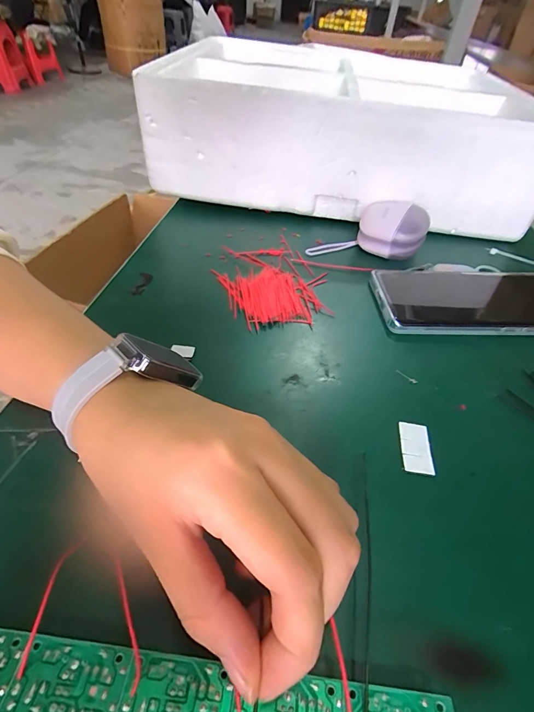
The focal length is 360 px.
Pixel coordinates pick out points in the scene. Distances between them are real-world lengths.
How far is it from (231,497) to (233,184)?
0.336m

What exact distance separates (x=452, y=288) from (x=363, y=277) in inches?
3.46

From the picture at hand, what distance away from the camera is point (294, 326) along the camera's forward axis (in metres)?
0.263

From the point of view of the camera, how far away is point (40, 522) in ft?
0.534

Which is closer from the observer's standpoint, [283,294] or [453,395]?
[453,395]

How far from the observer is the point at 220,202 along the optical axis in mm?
376

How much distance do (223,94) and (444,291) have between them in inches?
10.20

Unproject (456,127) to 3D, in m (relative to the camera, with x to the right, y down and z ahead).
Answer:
(0.158, -0.191, 0.303)

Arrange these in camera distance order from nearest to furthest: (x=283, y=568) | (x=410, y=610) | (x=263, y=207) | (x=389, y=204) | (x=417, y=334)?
(x=283, y=568)
(x=410, y=610)
(x=417, y=334)
(x=389, y=204)
(x=263, y=207)

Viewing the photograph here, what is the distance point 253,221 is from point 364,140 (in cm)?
12.4

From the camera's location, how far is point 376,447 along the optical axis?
24.8cm

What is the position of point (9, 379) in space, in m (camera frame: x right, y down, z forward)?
(-0.124, 0.011, 0.175)

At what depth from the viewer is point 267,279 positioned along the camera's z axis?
28.8 cm

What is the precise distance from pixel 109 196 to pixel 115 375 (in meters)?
2.072

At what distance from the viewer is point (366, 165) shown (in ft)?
1.074

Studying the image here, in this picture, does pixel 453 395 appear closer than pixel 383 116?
Yes

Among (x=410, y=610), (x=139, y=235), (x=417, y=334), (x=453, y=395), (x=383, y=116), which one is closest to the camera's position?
(x=410, y=610)

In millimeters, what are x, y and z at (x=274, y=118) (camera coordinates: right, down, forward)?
(6, -203, 311)

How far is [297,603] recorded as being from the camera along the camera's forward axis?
0.100m

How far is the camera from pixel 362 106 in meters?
0.301

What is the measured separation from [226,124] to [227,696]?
378mm

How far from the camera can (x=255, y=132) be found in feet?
1.061

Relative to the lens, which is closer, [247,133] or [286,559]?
[286,559]
